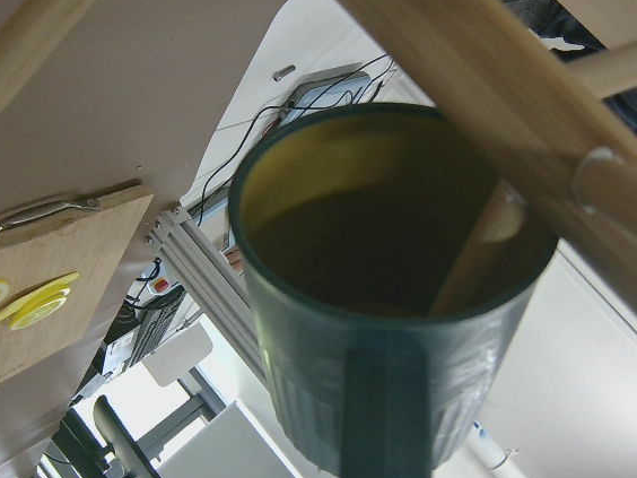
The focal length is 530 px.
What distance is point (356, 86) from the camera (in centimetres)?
96.7

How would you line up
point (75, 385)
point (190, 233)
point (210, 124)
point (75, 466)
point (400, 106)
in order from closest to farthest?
point (400, 106) → point (210, 124) → point (190, 233) → point (75, 385) → point (75, 466)

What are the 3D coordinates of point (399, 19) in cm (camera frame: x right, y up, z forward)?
(1.8, 5.0, 11.8)

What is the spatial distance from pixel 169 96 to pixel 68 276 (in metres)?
0.225

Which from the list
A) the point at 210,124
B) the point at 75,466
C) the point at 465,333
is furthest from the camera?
the point at 75,466

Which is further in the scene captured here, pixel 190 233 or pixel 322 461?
pixel 190 233

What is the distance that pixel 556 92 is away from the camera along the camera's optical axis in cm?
10.8

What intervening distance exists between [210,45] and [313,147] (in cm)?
31.9

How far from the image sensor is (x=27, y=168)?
1.273 feet

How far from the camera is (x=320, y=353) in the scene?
0.107 metres

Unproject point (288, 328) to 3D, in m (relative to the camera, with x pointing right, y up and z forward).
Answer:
(-0.006, -0.018, 0.109)

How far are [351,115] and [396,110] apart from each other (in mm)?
12

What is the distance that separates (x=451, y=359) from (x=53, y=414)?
1158 mm

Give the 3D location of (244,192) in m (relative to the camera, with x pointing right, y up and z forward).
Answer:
(-0.018, 0.011, 0.130)

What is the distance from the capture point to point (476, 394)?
116 mm

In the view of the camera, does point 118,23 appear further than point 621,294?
Yes

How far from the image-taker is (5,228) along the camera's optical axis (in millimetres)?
425

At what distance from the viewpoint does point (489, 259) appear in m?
0.127

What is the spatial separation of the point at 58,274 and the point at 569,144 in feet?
1.709

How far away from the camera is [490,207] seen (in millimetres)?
127

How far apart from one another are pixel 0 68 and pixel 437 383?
106mm

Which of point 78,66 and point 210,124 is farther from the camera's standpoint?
point 210,124

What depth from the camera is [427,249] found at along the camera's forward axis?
167 millimetres
